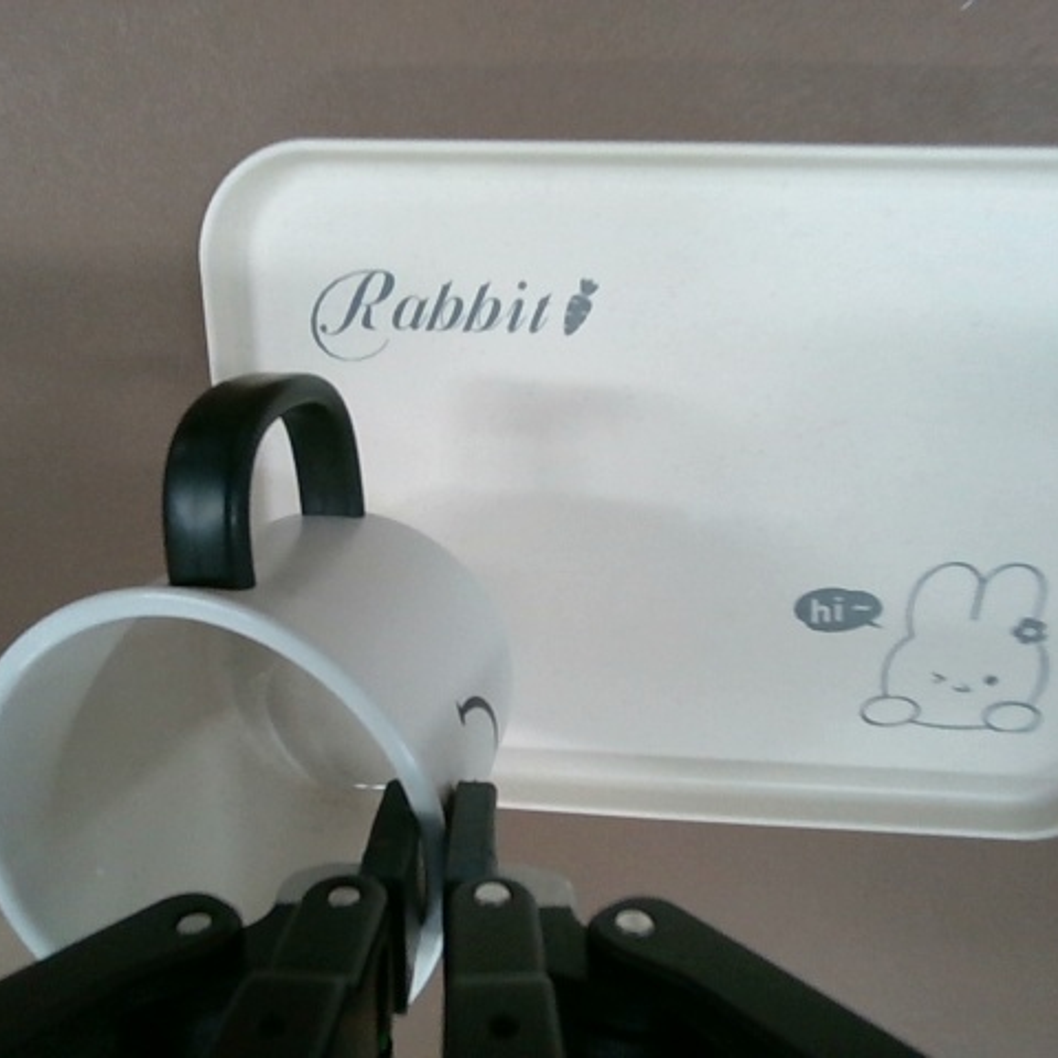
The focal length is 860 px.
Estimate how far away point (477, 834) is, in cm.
14.0
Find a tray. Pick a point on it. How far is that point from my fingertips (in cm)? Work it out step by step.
Where the fingertips would meet: pixel (438, 861), depth ~ 16.4 cm
Tray: pixel (796, 439), depth ~ 26.3 cm
Forward = object depth - fingertip depth = 26.3 - 16.4 = 9.9 cm
Right of the fingertips ~ 10.4 cm
Down from the fingertips ~ -9.3 cm
Straight-line distance = sqrt(forward**2 + right**2 + down**2) = sqrt(9.9**2 + 10.4**2 + (-9.3)**2) = 17.1 cm
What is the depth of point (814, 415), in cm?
26.0
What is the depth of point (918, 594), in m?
0.278
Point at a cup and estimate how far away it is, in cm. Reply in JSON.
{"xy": [199, 732], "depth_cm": 20.4}
